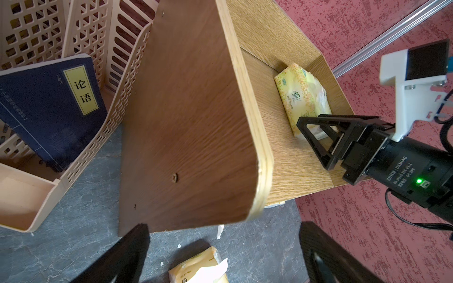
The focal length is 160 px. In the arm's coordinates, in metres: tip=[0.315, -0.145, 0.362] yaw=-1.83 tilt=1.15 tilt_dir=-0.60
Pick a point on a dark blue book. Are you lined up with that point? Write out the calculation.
Dark blue book: pixel (49, 106)
Spot straight below the gripper: (123, 242)
Offset right in the picture ≈ -0.178 m
Offset up in the picture ≈ 0.170 m
Picture right, in the arm's axes = (cos(yaw), sin(yaw)) = (cos(-1.83), sin(-1.83)) = (-0.256, -0.967)
Picture up, in the arm's axes = (-sin(yaw), cos(yaw)) = (0.967, -0.256)
Move = offset right × picture right + offset up × picture up = -0.178 × (-0.256, -0.967) + 0.170 × (0.967, -0.256) = (0.210, 0.129) m
New position = tip + move = (0.315, -0.145) + (0.210, 0.129) = (0.525, -0.016) m
Distance to move = √(0.210² + 0.129²) = 0.246 m
Lined up (within 0.02 m)? 0.246 ≥ 0.02, so no
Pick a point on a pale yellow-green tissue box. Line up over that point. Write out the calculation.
Pale yellow-green tissue box: pixel (299, 97)
Spot straight below the gripper: (123, 242)
Offset right in the picture ≈ 0.158 m
Offset up in the picture ≈ 0.200 m
Picture right, in the arm's axes = (cos(yaw), sin(yaw)) = (cos(-1.83), sin(-1.83)) = (-0.256, -0.967)
Picture up, in the arm's axes = (-sin(yaw), cos(yaw)) = (0.967, -0.256)
Move = offset right × picture right + offset up × picture up = 0.158 × (-0.256, -0.967) + 0.200 × (0.967, -0.256) = (0.153, -0.204) m
New position = tip + move = (0.315, -0.145) + (0.153, -0.204) = (0.468, -0.349) m
Distance to move = √(0.153² + (-0.204)²) = 0.255 m
Lined up before the move (within 0.02 m)? 0.255 ≥ 0.02, so no
